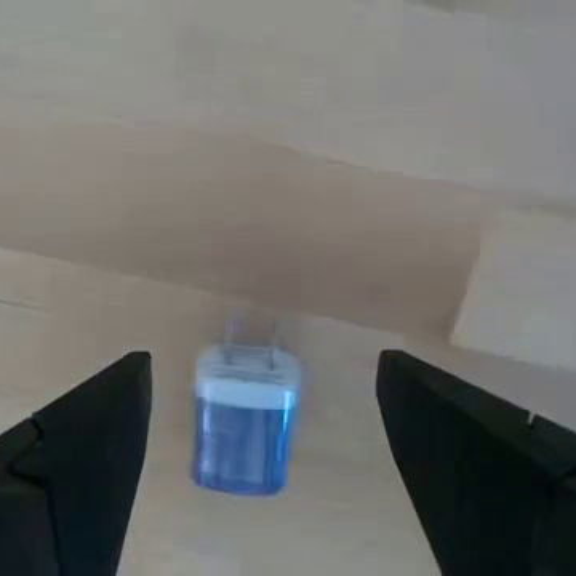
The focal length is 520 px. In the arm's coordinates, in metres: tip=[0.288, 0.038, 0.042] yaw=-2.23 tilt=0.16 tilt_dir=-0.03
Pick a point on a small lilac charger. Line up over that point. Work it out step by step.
Small lilac charger: at (248, 420)
Spot straight below the gripper: (273, 298)
Gap right in the picture: about -0.006 m
Gap up in the picture: about -0.028 m
Picture right, in the arm's axes = (cos(yaw), sin(yaw)) = (cos(-2.23), sin(-2.23)) = (-0.612, -0.790)
Picture up, in the arm's axes = (-sin(yaw), cos(yaw)) = (0.790, -0.612)
Move = gap right * picture right + gap up * picture up = -0.006 * (-0.612, -0.790) + (-0.028) * (0.790, -0.612) = (-0.018, 0.022) m
Goal = tip + move = (0.288, 0.038) + (-0.018, 0.022) = (0.270, 0.060) m
Length of the move = sqrt((-0.018)^2 + 0.022^2) = 0.028 m
Already lined up (within 0.02 m)? 0.028 >= 0.02, so no
